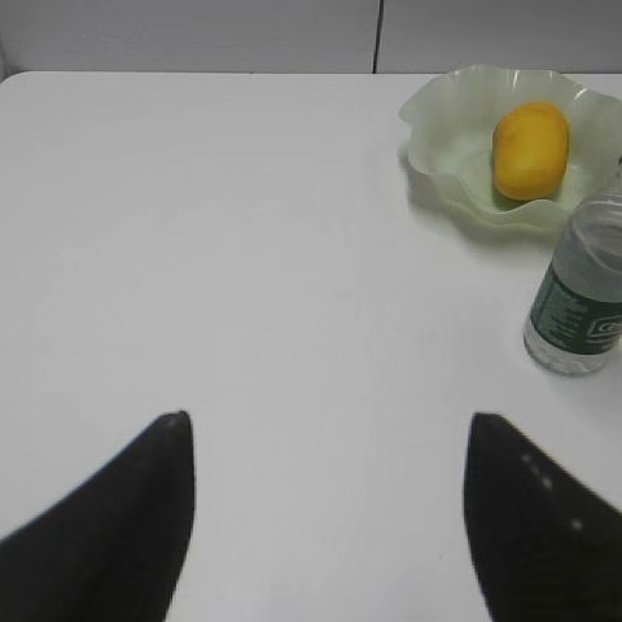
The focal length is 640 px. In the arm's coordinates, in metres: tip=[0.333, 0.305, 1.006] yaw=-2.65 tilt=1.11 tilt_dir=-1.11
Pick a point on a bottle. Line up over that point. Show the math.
Bottle: pixel (598, 285)
Where the gripper would land: below the image
Gap right in the image ≈ 0.170 m
Gap up in the image ≈ 0.194 m
Image right, in the arm's axes = (cos(yaw), sin(yaw)) = (cos(-2.65), sin(-2.65)) = (-0.882, -0.472)
Image up, in the arm's axes = (-sin(yaw), cos(yaw)) = (0.472, -0.882)
Move = gap right · image right + gap up · image up = 0.170 · (-0.882, -0.472) + 0.194 · (0.472, -0.882) = (-0.058, -0.251) m
New position = tip + move = (0.333, 0.305) + (-0.058, -0.251) = (0.275, 0.054) m
Length of the move = √((-0.058)² + (-0.251)²) = 0.258 m
Lined up before moving (within 0.02 m)? 0.258 ≥ 0.02, so no
